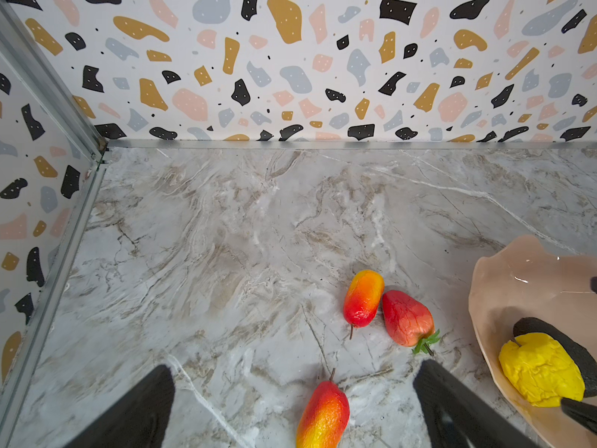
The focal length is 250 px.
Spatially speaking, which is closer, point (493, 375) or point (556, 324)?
point (493, 375)

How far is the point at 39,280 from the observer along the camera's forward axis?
1.243ft

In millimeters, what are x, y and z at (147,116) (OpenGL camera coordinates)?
(-281, 186, -469)

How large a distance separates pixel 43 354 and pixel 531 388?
57.3cm

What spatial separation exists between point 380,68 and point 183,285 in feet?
1.489

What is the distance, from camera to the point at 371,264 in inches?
15.48

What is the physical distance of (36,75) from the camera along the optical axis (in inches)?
14.56

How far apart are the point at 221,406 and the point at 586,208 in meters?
0.704

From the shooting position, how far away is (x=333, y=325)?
34.4 centimetres

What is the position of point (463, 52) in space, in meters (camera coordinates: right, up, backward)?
(0.272, 0.264, -0.429)

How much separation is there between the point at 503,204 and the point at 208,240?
1.748 feet

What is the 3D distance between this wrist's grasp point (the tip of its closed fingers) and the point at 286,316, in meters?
0.261

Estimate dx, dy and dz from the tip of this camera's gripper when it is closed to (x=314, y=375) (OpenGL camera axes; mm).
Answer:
(22, -125, -219)

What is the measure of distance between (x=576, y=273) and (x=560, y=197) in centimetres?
21.1

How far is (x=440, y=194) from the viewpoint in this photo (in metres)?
0.473

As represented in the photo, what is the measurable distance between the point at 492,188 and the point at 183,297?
22.69 inches

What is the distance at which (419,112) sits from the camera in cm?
51.5

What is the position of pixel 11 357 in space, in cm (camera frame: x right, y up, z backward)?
(-39.3, -17.0, -32.9)

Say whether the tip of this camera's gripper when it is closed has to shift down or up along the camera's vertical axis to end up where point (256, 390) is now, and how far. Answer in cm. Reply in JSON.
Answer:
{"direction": "down", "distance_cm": 13.5}

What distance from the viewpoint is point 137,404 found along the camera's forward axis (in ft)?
0.231

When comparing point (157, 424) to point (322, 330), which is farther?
point (322, 330)

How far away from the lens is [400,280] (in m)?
0.384

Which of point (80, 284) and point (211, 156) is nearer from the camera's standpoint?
point (80, 284)

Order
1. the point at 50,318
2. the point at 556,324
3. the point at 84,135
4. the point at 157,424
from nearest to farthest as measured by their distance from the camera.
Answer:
the point at 157,424, the point at 50,318, the point at 556,324, the point at 84,135

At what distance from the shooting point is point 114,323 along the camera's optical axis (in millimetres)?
322

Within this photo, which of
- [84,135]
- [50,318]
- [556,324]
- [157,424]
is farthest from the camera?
[84,135]

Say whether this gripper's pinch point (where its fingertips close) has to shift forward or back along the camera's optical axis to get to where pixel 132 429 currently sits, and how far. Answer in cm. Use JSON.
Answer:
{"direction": "back", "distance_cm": 2.5}
